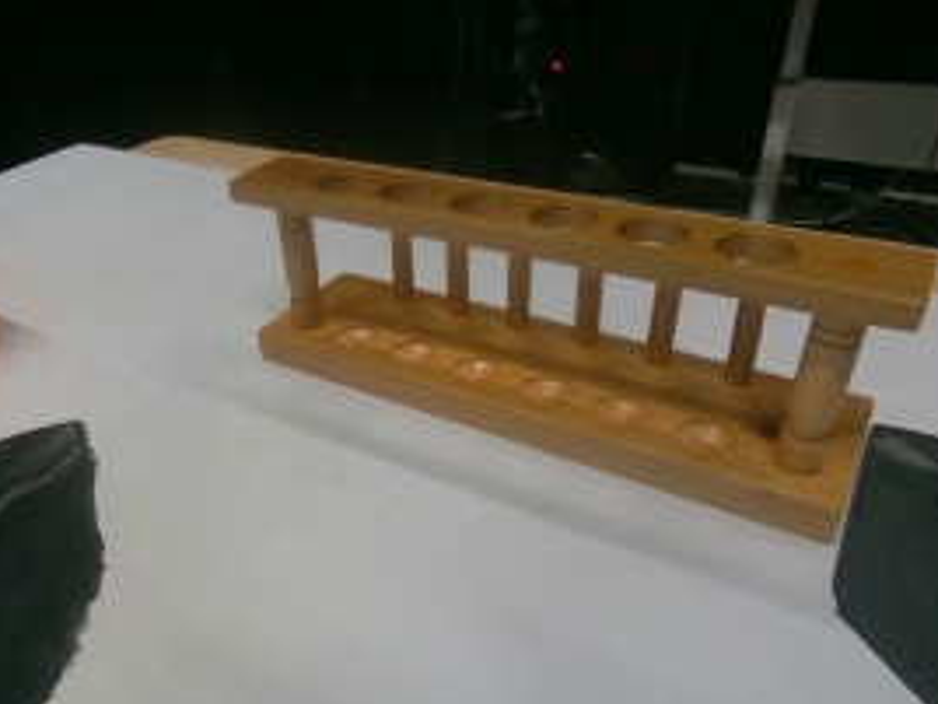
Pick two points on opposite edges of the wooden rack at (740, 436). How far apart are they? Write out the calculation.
True size ~ 9.1 cm
Opposite edges: (548, 449), (588, 197)
Size in pixels = sqrt((588 - 548)**2 + (449 - 197)**2) = 255 px
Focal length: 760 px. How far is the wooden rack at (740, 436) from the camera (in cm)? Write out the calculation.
Depth = focal length * true size / size in pixels = 760 * 9.1 / 255 = 27.1 cm
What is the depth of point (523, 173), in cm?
193.7
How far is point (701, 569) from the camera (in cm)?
23.5
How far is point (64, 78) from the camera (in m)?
1.312
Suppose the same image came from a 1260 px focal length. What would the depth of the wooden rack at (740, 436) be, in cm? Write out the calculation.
Depth = focal length * true size / size in pixels = 1260 * 9.1 / 255 = 45.0 cm
